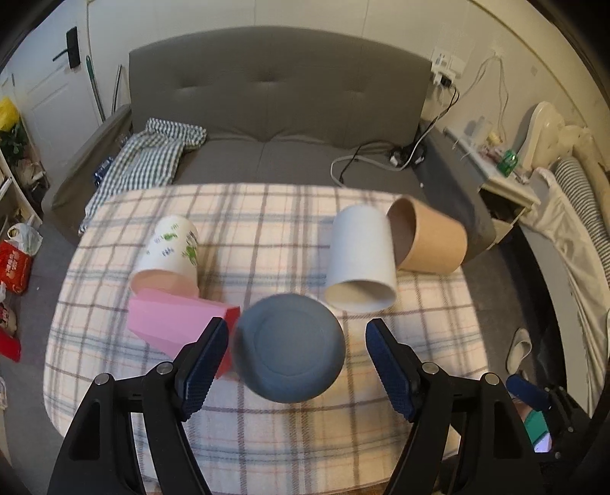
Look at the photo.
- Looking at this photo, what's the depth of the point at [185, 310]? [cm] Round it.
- About 17 centimeters.
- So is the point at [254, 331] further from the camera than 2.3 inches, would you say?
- Yep.
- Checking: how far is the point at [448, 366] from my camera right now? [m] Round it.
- Somewhere near 0.21 meters.
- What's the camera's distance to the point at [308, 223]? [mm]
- Somewhere near 305 millimeters.
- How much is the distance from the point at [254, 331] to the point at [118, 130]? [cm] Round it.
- About 101 centimeters apart.
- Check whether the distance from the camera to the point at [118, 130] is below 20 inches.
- Nope.
